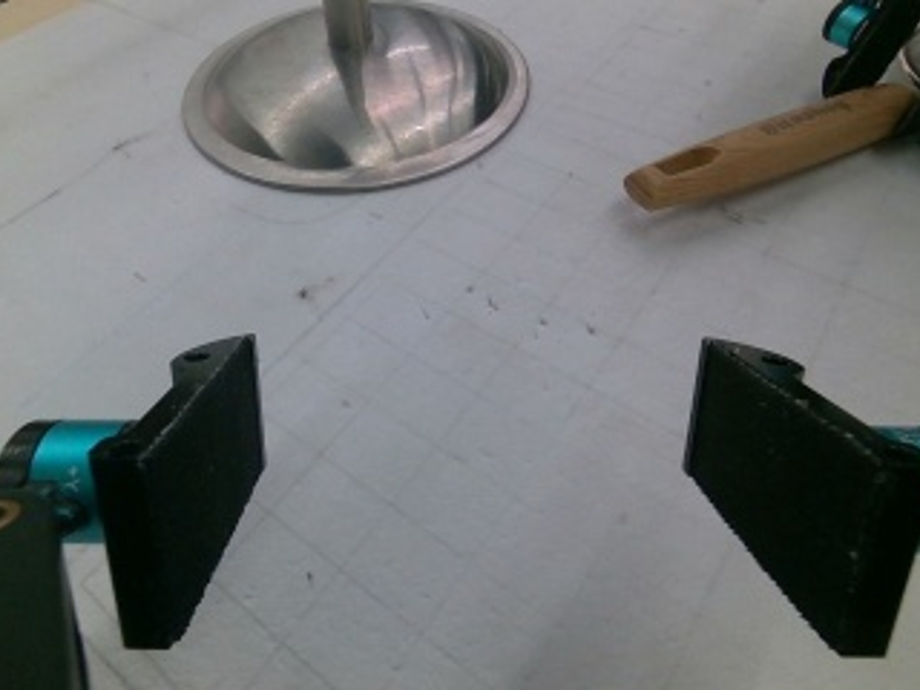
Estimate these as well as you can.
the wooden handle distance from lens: 210 millimeters
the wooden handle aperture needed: 19 millimeters
